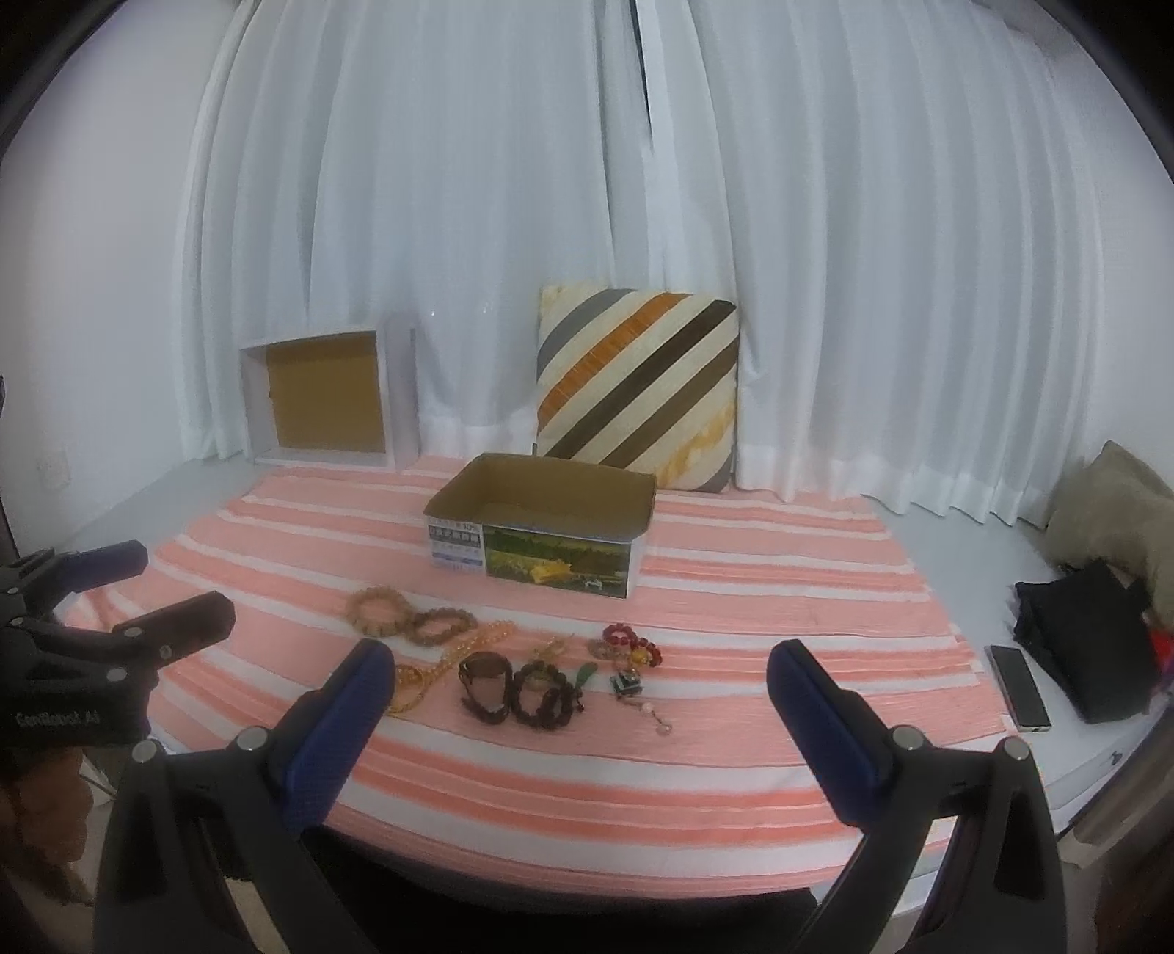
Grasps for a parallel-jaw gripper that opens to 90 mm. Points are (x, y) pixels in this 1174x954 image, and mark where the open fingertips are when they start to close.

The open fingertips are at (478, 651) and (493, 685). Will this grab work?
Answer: Yes

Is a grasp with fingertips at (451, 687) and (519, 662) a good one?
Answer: Yes

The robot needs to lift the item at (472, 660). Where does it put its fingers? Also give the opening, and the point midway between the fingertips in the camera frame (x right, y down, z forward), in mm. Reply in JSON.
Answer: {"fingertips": [[448, 684], [519, 662]], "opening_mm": 76, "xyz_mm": [-93, 165, 415]}

